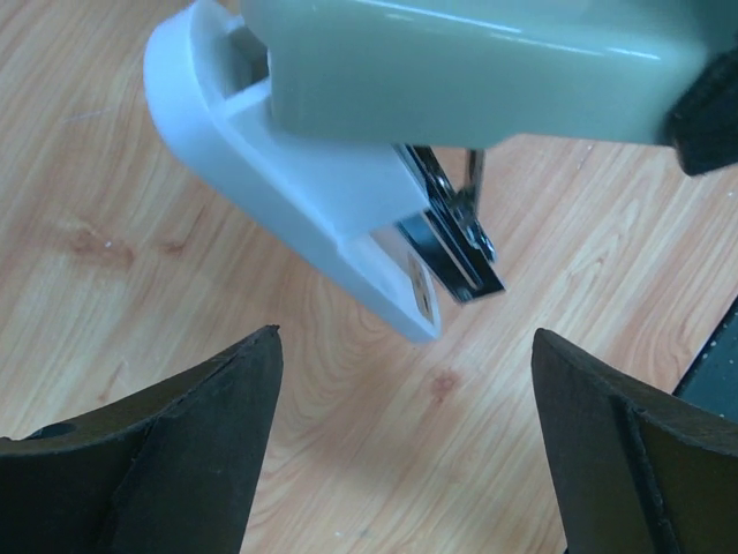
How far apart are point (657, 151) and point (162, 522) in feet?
0.842

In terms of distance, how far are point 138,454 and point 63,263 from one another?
0.185 meters

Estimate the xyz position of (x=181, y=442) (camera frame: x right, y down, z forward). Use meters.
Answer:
(-0.031, 0.027, 0.084)

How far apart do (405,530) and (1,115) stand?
0.263 m

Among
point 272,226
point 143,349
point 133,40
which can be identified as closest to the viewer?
point 272,226

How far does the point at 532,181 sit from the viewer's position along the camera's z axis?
234 mm

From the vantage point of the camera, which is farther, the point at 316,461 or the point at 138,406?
the point at 316,461

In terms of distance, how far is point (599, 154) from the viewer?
234 millimetres

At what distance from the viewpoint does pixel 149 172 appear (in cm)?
22.1

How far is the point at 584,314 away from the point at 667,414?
0.578 feet

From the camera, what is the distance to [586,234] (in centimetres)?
24.0

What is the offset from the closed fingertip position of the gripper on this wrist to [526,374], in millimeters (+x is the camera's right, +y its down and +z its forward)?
(70, 31, 101)

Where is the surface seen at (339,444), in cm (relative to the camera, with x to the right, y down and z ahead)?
(-1.4, 8.3, 24.8)

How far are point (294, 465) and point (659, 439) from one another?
20.5cm

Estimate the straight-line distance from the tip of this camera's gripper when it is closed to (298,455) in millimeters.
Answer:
128

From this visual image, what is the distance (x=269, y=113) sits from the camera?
0.226 ft

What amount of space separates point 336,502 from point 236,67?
22.8 centimetres

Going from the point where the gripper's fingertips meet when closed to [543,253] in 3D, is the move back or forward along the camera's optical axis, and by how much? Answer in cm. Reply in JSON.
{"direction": "forward", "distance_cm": 9.2}

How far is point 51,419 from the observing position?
23.5 cm

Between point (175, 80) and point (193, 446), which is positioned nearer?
point (175, 80)

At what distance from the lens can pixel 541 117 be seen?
70 mm

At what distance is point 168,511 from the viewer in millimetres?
81

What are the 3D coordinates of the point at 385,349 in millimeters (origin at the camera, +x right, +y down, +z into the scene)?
(9, 35, 242)

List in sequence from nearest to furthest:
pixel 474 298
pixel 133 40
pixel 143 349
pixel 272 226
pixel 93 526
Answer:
pixel 93 526, pixel 272 226, pixel 474 298, pixel 133 40, pixel 143 349

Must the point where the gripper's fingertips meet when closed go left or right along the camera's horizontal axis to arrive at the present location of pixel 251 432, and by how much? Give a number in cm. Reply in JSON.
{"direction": "left", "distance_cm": 3.9}

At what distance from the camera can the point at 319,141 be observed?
73mm

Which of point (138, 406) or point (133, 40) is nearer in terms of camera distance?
point (138, 406)
